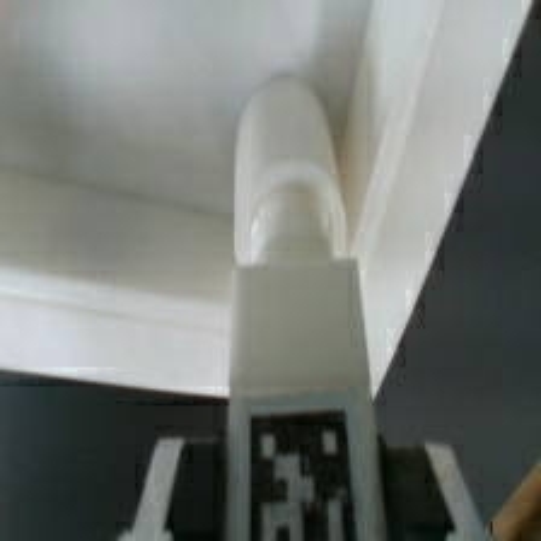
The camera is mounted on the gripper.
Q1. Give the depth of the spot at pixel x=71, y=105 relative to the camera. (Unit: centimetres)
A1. roughly 11.8 centimetres

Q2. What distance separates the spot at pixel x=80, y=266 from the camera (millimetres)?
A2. roughly 116 millimetres

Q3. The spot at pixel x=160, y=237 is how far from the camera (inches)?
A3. roughly 5.1 inches

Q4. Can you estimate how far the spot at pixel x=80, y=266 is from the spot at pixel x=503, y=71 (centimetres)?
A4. roughly 12.1 centimetres

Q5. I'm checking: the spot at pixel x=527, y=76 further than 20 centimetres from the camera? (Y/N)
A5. N

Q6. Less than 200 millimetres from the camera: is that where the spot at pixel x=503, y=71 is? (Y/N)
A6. Y

